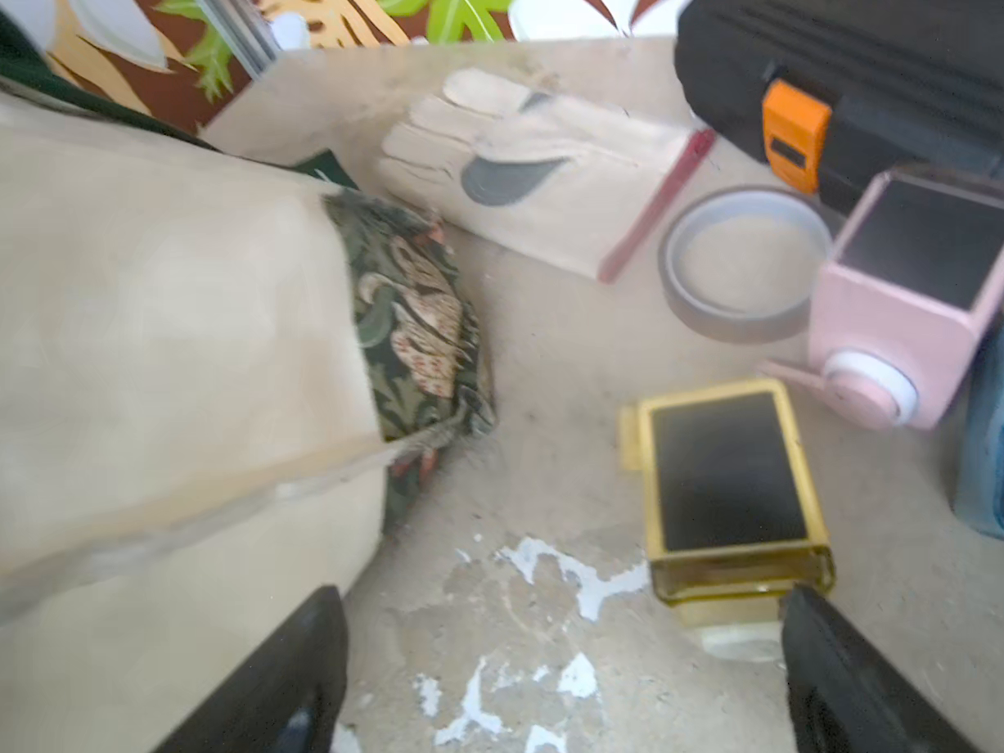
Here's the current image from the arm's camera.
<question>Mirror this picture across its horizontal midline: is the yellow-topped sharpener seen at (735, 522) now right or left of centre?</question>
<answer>Right.</answer>
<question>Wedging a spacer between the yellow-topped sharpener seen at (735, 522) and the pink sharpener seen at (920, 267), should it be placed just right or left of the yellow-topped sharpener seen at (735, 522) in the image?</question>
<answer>Right.</answer>
